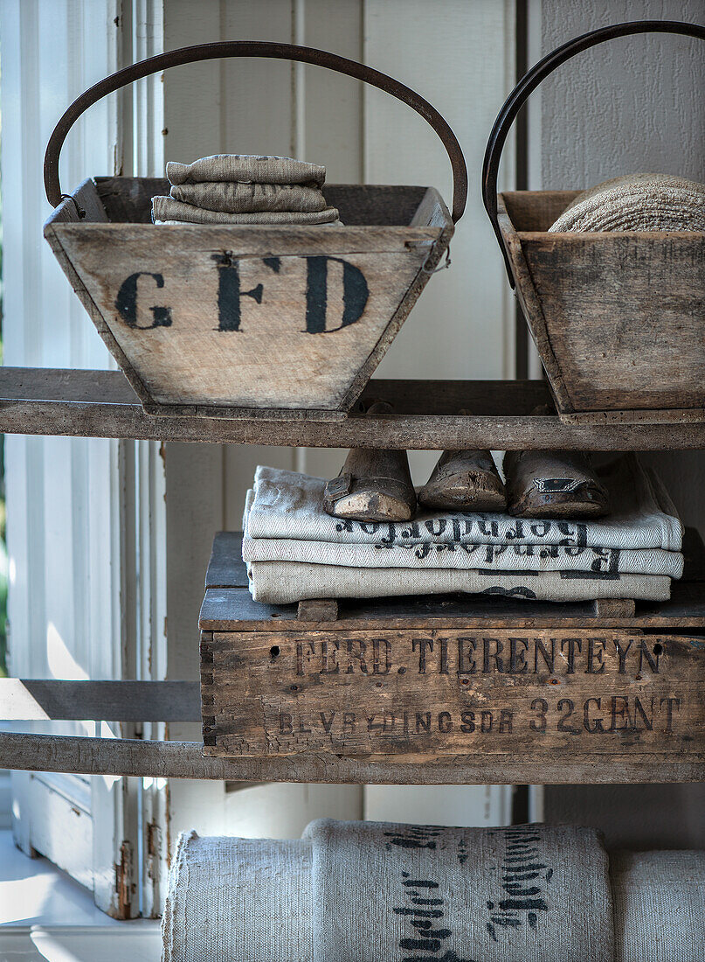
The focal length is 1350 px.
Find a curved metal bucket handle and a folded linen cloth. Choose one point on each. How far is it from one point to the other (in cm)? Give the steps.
Curved metal bucket handle: pixel (254, 52), depth ≈ 121.0 cm
Folded linen cloth: pixel (464, 527), depth ≈ 122.9 cm
Gap in the image plane ≈ 46.6 cm
Depth gap = 122.9 − 121.0 = 1.9 cm
Straight-line distance = √(gap in the image plane² + depth gap²) = √(46.6² + 1.9²) = 46.6 cm
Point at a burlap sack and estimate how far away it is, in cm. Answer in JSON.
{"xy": [461, 555], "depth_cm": 122.0}
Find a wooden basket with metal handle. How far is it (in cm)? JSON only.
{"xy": [249, 275], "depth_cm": 111.0}
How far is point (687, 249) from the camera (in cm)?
110.9
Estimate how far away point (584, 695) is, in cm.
121.0
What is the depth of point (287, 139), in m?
1.597
